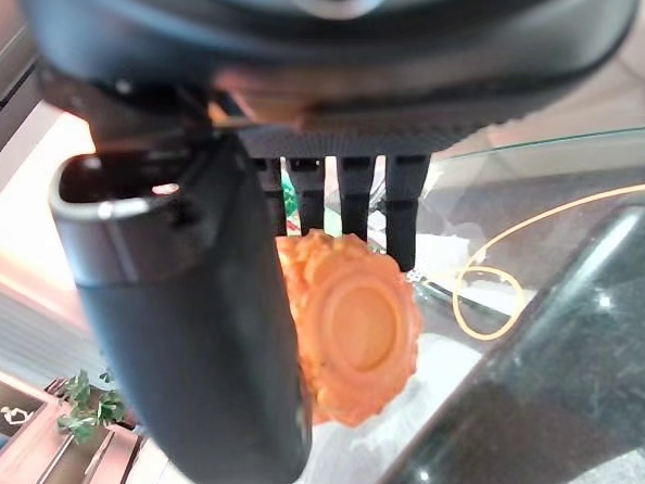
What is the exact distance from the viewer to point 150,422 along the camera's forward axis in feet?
0.212

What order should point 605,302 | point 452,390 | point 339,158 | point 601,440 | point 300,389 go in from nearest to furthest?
point 300,389, point 339,158, point 601,440, point 605,302, point 452,390

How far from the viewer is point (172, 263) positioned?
0.174 ft

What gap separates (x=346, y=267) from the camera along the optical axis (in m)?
0.127

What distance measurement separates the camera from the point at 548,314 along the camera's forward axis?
206 mm

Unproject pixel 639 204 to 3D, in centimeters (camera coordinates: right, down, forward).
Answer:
(18.9, -2.2, 19.6)

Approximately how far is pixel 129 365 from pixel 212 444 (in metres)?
0.026

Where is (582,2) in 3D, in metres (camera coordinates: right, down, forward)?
(0.035, -0.032, 0.044)

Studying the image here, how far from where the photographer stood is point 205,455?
0.227 feet

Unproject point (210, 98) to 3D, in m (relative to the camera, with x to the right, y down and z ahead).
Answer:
(-0.019, -0.024, 0.054)

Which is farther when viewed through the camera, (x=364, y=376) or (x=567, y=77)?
(x=364, y=376)

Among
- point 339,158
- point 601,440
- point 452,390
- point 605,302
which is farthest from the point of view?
point 452,390

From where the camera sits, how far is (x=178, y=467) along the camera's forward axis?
0.233 feet

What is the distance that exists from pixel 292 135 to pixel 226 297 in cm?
3.8

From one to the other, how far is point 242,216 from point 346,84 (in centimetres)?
2.9

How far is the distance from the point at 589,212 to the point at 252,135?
299mm

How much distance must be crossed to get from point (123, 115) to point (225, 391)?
0.054 meters

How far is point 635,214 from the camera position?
7.65 inches

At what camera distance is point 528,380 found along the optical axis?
7.57 inches

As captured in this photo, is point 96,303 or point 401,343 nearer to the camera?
point 96,303

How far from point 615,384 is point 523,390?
0.153 feet

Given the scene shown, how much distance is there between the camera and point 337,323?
120 mm

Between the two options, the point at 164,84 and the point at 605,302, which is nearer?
the point at 164,84
